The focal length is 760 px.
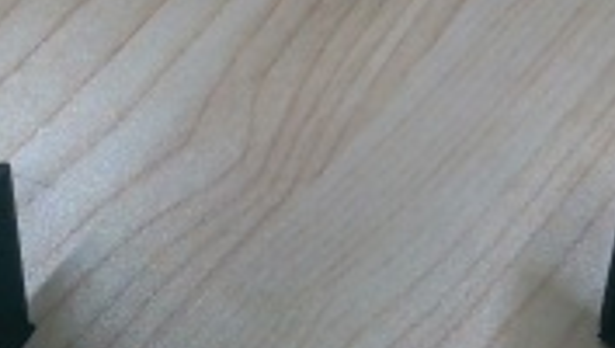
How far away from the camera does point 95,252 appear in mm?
104

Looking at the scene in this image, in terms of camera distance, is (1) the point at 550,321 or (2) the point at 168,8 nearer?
(1) the point at 550,321

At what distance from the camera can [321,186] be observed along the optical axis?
11.1 cm

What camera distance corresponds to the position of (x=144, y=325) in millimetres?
99

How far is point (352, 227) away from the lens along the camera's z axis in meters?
0.11

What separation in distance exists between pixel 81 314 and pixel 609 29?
0.311 feet

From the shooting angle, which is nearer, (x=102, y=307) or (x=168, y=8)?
(x=102, y=307)

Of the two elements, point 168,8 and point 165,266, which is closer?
point 165,266

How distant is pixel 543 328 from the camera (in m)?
0.10

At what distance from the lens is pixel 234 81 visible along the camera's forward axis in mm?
118

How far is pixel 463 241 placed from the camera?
4.25 inches

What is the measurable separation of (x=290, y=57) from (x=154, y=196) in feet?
0.10

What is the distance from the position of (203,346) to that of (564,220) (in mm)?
54

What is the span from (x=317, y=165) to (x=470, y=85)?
2.8 centimetres

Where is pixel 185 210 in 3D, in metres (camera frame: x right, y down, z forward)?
(-0.018, 0.005, 0.107)

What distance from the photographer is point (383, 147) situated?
11.4cm

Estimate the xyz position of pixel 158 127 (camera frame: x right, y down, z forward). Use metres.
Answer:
(-0.023, -0.007, 0.114)

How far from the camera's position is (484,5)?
12.8cm

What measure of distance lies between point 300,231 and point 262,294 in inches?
0.42

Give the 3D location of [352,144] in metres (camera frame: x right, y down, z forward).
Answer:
(0.006, -0.004, 0.114)
